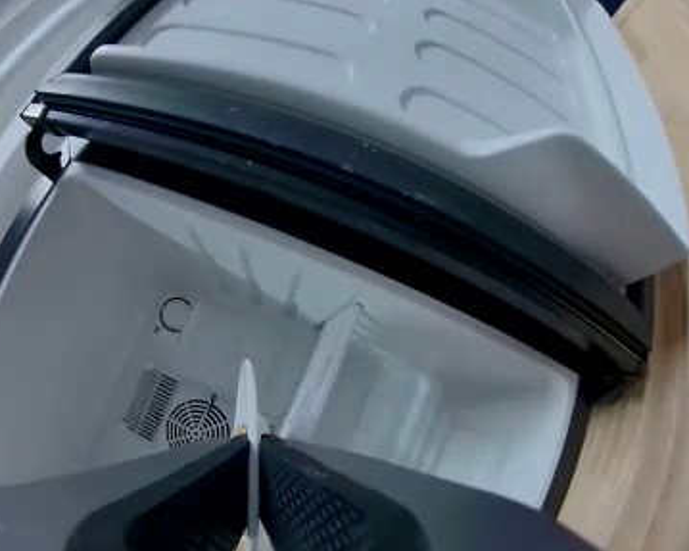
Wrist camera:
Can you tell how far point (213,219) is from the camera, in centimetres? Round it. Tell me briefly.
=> The z-distance from the camera to point (213,219) is 16 cm.
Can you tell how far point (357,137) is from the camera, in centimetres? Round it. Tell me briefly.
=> The z-distance from the camera to point (357,137) is 13 cm.
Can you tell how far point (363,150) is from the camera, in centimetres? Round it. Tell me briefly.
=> The z-distance from the camera to point (363,150) is 13 cm.
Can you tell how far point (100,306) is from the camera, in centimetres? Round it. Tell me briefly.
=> The z-distance from the camera to point (100,306) is 22 cm.
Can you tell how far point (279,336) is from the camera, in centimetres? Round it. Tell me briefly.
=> The z-distance from the camera to point (279,336) is 35 cm.
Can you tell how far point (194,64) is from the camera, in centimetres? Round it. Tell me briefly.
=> The z-distance from the camera to point (194,64) is 12 cm.
